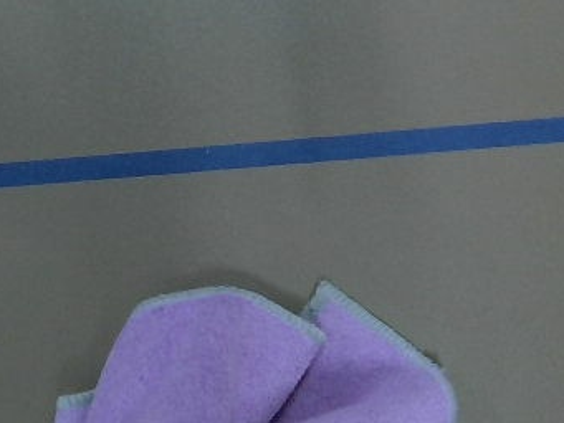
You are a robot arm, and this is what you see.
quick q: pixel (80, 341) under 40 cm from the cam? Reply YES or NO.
YES
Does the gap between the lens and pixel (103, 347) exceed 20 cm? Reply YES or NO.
YES
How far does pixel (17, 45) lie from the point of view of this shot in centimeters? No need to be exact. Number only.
31
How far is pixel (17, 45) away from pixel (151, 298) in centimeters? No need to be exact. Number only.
12
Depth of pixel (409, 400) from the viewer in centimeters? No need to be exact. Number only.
30
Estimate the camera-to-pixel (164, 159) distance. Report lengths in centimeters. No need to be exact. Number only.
31
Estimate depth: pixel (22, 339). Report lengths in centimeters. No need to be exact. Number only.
31
